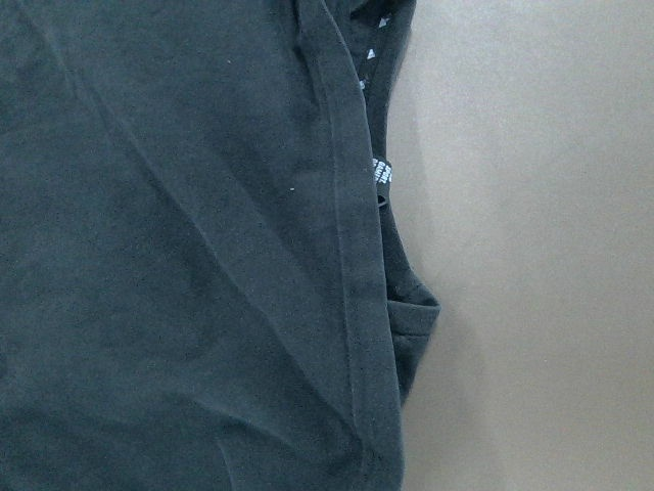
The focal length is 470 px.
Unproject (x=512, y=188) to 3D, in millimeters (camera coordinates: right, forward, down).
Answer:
(100, 256, -30)

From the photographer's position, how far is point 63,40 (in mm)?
305

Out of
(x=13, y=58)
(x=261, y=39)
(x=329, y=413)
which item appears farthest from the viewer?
(x=13, y=58)

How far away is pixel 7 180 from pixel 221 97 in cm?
14.7

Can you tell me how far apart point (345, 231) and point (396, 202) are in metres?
0.038

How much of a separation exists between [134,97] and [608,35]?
0.274 metres

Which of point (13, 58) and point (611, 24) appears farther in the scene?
point (13, 58)

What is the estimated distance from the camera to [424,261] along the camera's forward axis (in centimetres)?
25.6

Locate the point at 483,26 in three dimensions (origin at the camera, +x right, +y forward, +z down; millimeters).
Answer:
(90, 273, -126)

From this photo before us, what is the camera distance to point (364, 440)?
0.707 ft

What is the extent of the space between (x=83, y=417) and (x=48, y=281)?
0.081 m

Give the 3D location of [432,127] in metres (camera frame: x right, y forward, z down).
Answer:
(0.059, 0.268, -0.066)

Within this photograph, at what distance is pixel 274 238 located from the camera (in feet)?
0.820

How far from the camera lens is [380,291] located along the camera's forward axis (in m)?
0.237

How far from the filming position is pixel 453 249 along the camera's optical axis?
254mm

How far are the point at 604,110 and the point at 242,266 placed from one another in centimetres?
21.2

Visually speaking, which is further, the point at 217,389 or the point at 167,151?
the point at 167,151

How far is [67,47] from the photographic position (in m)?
0.304

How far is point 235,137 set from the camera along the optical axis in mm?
268

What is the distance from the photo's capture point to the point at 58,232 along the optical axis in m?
0.280

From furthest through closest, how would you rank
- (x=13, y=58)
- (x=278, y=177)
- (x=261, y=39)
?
1. (x=13, y=58)
2. (x=261, y=39)
3. (x=278, y=177)

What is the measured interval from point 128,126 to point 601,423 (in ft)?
0.989

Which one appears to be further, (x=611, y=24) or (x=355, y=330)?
(x=611, y=24)
